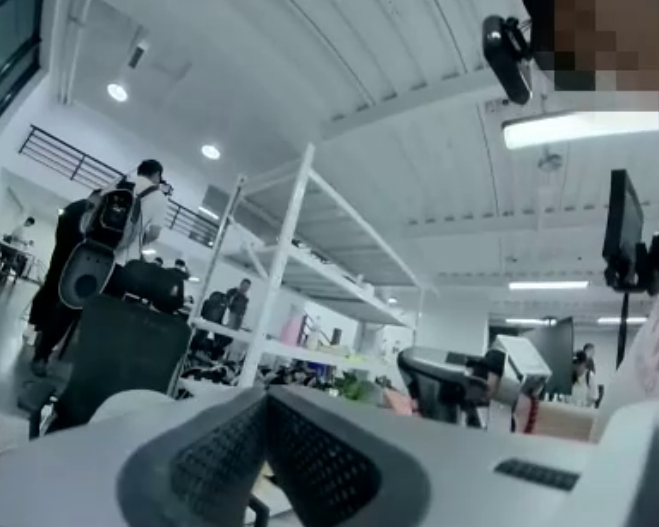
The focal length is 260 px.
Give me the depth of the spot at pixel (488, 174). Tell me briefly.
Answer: Seen from the camera, the spot at pixel (488, 174) lies at a depth of 2.4 m.
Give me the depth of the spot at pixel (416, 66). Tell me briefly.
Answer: Seen from the camera, the spot at pixel (416, 66) lies at a depth of 1.5 m.
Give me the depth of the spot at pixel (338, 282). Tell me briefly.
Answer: Seen from the camera, the spot at pixel (338, 282) lies at a depth of 1.4 m.
